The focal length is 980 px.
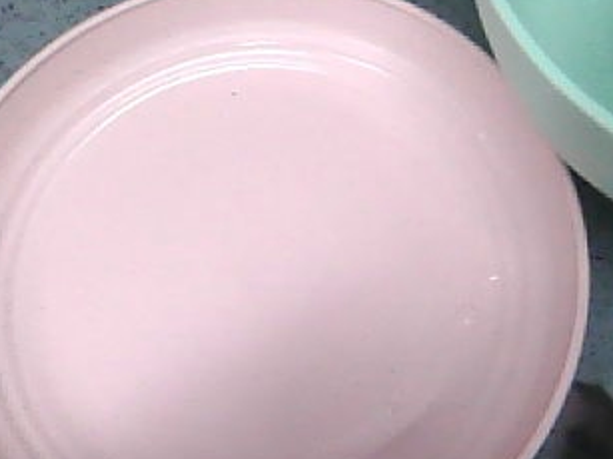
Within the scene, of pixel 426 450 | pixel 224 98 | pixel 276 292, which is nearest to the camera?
pixel 426 450

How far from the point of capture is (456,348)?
0.956 ft

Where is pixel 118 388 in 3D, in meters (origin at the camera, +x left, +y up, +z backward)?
(0.057, -0.049, -0.296)

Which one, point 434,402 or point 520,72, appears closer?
point 520,72

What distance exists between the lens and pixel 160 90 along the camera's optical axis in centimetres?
33.3

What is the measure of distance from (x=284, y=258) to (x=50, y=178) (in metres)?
0.084

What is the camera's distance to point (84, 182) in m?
0.324

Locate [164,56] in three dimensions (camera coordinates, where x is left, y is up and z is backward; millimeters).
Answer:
(48, 58, -333)

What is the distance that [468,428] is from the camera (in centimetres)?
27.7

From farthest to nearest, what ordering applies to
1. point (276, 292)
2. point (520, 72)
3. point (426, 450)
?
point (276, 292) > point (426, 450) > point (520, 72)

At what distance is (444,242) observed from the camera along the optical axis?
12.00 inches

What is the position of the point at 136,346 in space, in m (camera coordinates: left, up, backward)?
(0.053, -0.036, -0.301)

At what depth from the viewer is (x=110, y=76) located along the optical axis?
33.0cm

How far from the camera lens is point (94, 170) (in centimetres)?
32.5

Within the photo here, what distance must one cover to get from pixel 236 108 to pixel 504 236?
3.91 inches

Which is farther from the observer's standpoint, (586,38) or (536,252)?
(586,38)

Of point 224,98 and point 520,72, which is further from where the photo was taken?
point 224,98

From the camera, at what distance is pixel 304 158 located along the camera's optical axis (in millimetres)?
322

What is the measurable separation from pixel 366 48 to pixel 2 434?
167 millimetres

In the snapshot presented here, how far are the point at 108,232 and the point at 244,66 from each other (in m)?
0.073

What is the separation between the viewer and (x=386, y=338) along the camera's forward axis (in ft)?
0.971

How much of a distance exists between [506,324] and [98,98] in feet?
0.501

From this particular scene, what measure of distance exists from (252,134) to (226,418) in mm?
95
